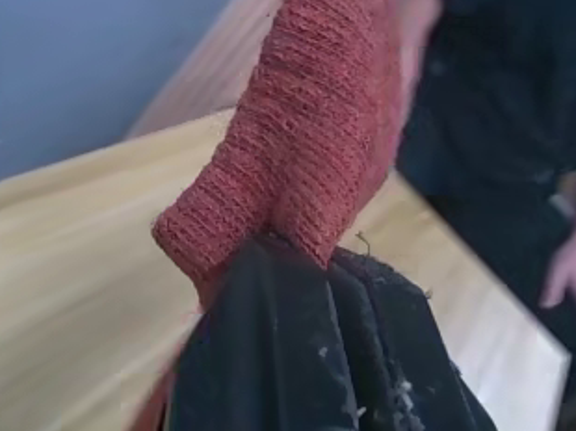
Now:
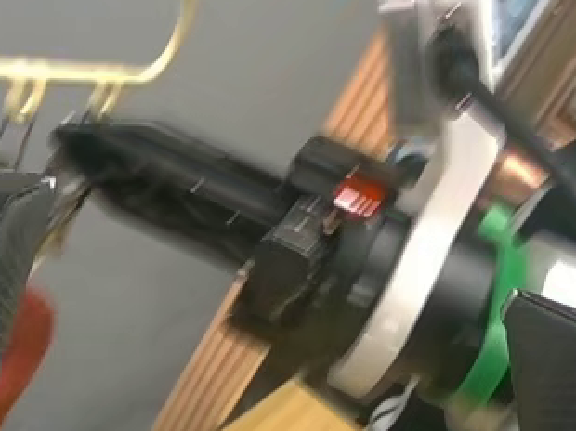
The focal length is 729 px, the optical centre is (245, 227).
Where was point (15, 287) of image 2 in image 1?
on the gripper
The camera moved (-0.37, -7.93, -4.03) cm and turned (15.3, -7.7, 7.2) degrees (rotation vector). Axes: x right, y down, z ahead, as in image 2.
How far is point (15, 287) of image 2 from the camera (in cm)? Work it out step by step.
Same point in image 1: it moves with the camera, so can't triangulate
Depth ≈ 8.3 cm
